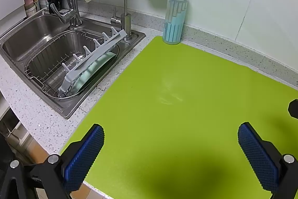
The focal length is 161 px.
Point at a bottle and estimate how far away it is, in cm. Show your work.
Location: (176, 15)
Endpoints: (165, 12), (185, 15)
Span in pixels = √((185 − 165)² + (15 − 12)²) = 20 px
Physical span ≈ 6.2 cm
Distance = focal length × physical span ÷ span in pixels = 161 × 6.2 ÷ 20 = 49.9 cm
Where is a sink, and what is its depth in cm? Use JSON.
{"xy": [39, 36], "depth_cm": 69.9}
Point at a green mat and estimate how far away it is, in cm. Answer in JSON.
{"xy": [196, 93], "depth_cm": 41.3}
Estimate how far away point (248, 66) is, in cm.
52.7
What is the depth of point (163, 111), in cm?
36.4
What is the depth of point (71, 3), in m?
0.512
